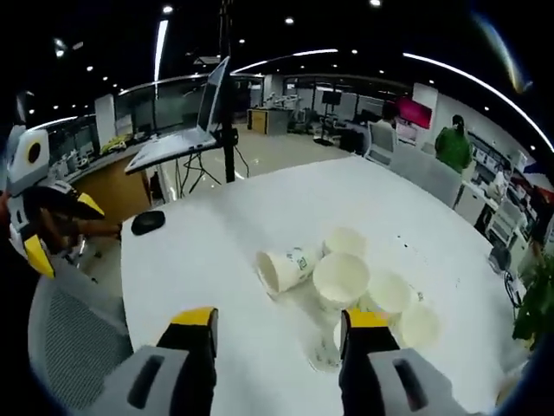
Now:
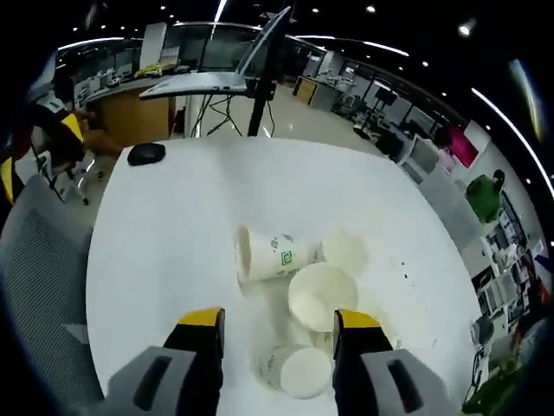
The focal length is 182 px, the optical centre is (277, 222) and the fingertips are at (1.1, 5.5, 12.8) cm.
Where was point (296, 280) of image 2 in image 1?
[316, 275]
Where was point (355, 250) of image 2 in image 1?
[353, 240]
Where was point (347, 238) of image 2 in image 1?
[345, 233]
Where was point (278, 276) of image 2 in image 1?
[301, 280]
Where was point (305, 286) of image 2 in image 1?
[326, 279]
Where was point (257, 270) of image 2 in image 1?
[284, 281]
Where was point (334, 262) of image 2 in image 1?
[339, 250]
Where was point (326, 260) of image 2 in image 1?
[332, 251]
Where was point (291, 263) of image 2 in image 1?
[307, 267]
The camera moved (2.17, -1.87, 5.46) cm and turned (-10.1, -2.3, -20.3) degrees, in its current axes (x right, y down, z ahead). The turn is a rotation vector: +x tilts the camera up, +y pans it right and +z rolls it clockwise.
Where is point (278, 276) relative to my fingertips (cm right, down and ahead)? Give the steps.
Match in image 1: (301, 280)
Lens distortion: small
Without the rotation = (301, 280) rotated by (10.1, 2.3, 20.3) degrees = (292, 253)
Disparity in y = 253 - 276 = -23 px
Pixels from centre = 253 - 222 = 31 px
Depth = (focal length × move down - pixels from centre × move ahead) / disparity = (182 × (-1.87) - 31 × 5.46) / (-23) = (-340.34 - 169.26) / (-23) = -509.6 / (-23) = 22.2 cm
Right of the camera ≈ 0.0 cm
Down from the camera ≈ 6.8 cm
From the fingertips = (right, down, depth) - fingertips = (0.0, 6.8, 22.2) - (1.1, 5.5, 12.8) = (-1.1, 1.3, 9.4) cm
Between the fingers? no
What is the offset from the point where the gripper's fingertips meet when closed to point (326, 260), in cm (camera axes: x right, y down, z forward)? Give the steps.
Match in image 1: (332, 251)
Lens distortion: small
Without the rotation = (332, 251) rotated by (10.1, 2.3, 20.3) degrees = (331, 238)
Disparity in y = 238 - 260 = -22 px
Pixels from centre = 238 - 222 = 16 px
Depth = (focal length × move down - pixels from centre × move ahead) / disparity = (182 × (-1.87) - 16 × 5.46) / (-22) = (-340.34 - 87.36) / (-22) = -427.7 / (-22) = 19.4 cm
Right of the camera ≈ 5.4 cm
Down from the camera ≈ 4.3 cm
From the fingertips = (right, down, depth) - fingertips = (5.4, 4.3, 19.4) - (1.1, 5.5, 12.8) = (4.3, -1.2, 6.6) cm
Between the fingers? no
